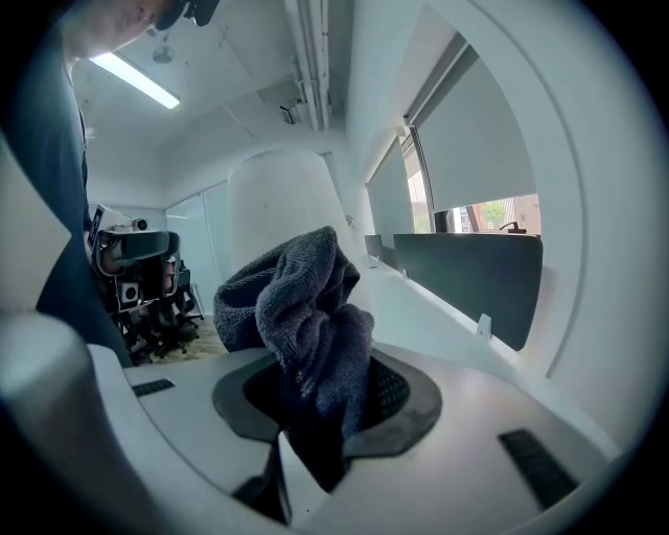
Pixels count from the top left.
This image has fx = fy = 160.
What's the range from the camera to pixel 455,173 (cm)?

58.2 centimetres

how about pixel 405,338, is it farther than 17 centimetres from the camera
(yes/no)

Yes

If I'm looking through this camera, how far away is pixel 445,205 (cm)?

73.1 centimetres

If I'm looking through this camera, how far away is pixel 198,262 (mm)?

2517 millimetres

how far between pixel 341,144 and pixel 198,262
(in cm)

333.9 centimetres

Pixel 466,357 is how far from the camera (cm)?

27.2 centimetres

